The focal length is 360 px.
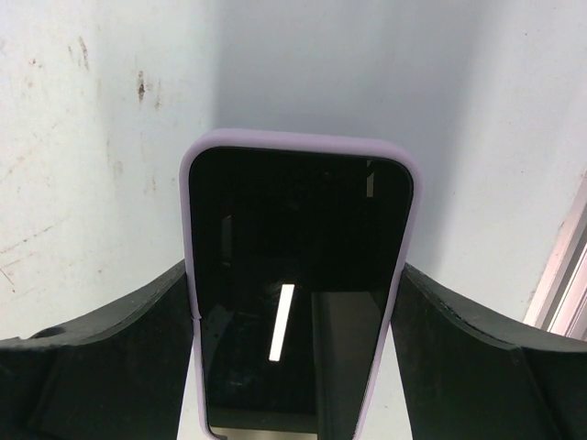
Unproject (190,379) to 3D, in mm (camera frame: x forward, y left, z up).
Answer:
(176, 53, -77)

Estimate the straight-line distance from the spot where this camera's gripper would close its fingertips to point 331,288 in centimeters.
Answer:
1.8

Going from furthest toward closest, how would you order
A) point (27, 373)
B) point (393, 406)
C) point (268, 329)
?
point (393, 406) → point (268, 329) → point (27, 373)

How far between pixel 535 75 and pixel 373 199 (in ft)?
0.25

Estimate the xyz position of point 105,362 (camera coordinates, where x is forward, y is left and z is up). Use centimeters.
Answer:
(7.1, 3.8, -2.8)

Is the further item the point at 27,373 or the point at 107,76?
the point at 107,76

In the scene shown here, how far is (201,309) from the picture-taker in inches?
5.75

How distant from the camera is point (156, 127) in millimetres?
137

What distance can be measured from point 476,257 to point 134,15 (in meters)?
0.16

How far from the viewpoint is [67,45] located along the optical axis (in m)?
0.13

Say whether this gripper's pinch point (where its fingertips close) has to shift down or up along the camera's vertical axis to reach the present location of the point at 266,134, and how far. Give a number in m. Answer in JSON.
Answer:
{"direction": "up", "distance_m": 0.049}

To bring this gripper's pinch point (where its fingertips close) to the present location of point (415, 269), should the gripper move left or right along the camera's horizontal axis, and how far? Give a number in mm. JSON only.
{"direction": "right", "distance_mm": 41}

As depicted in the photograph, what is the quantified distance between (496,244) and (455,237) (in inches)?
0.74

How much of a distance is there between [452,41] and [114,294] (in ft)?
0.57

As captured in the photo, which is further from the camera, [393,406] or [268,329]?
[393,406]

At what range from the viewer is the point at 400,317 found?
12.3 centimetres

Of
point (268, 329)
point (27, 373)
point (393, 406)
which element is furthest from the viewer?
point (393, 406)

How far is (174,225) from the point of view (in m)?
0.15

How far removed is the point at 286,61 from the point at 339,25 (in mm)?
22

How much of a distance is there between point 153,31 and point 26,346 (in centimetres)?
11.3

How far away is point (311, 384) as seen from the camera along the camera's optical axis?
0.536 ft

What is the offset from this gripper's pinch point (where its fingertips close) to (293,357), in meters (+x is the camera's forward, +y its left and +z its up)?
(0.009, 0.000, -0.043)

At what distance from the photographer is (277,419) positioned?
0.540ft

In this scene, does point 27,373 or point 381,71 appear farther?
point 381,71

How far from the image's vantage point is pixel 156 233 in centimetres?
15.1

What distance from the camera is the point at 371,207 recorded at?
0.14m

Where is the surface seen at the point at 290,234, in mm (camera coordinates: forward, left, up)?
(138, 3, -4)
